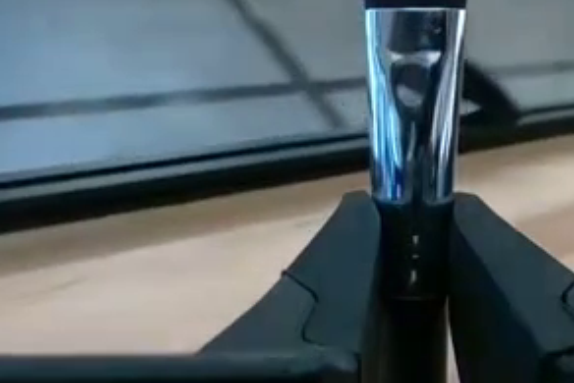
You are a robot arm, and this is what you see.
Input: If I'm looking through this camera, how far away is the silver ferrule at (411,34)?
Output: 92 mm.
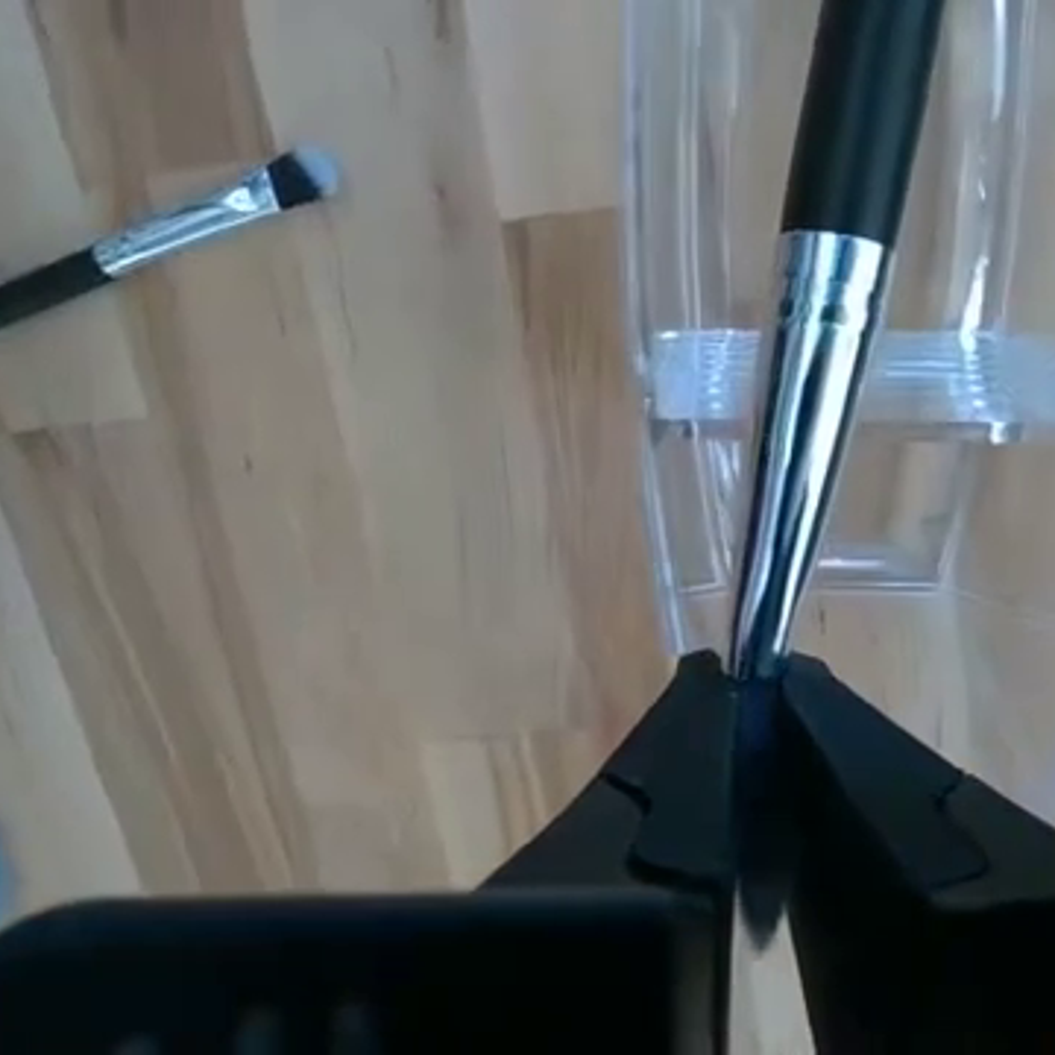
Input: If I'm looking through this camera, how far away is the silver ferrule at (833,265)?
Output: 94 mm.
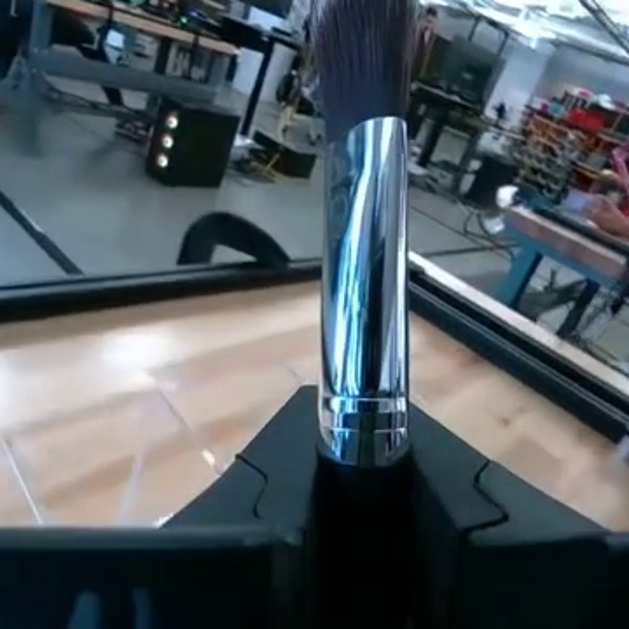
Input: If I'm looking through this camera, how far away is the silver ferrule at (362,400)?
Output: 74 mm.
